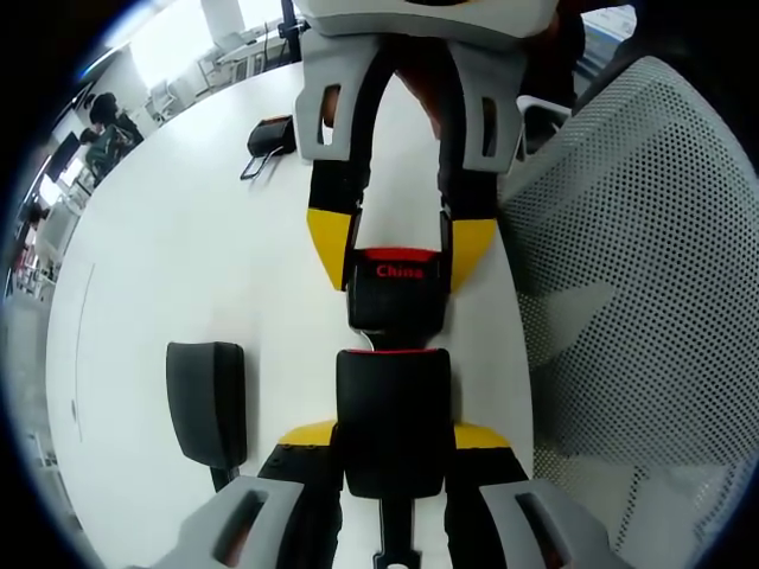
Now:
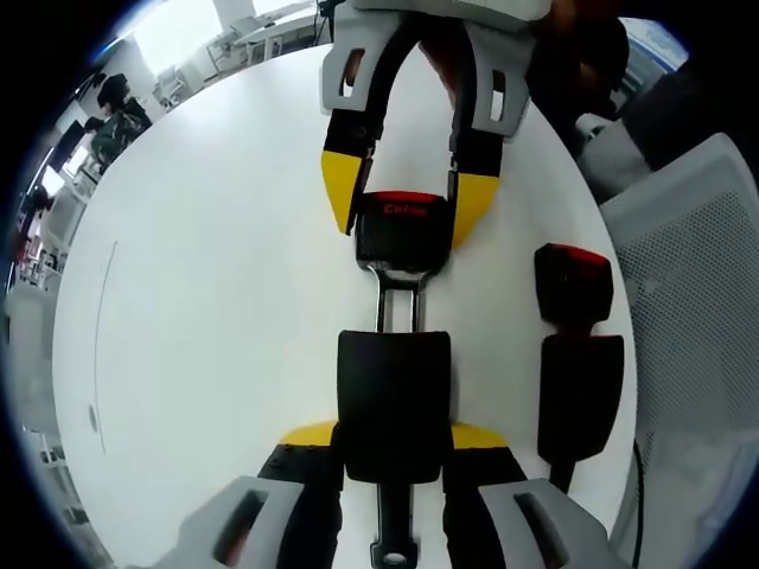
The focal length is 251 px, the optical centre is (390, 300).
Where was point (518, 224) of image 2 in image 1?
hidden
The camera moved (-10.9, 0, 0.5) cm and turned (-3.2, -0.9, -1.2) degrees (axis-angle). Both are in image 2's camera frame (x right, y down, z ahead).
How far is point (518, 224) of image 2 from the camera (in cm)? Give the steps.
Same point in image 1: hidden, so can't triangulate
Depth ≈ 15.0 cm
